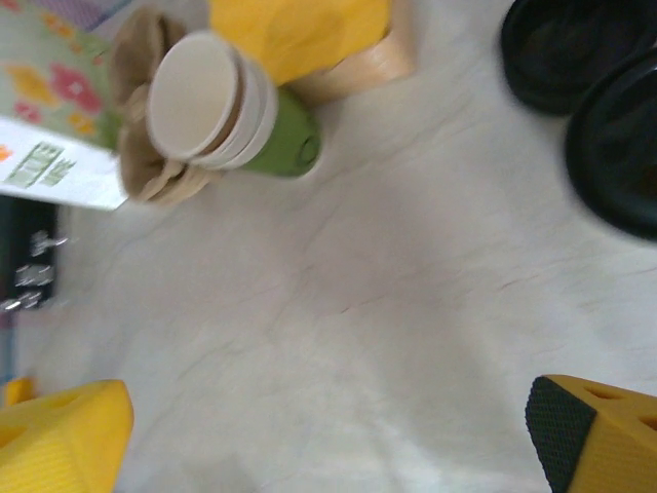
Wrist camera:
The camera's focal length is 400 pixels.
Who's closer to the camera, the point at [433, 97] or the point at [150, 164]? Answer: The point at [433, 97].
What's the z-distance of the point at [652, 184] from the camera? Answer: 164 mm.
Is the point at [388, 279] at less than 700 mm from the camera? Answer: Yep.
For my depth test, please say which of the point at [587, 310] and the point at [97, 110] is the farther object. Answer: The point at [97, 110].
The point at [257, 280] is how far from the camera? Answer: 425 mm.
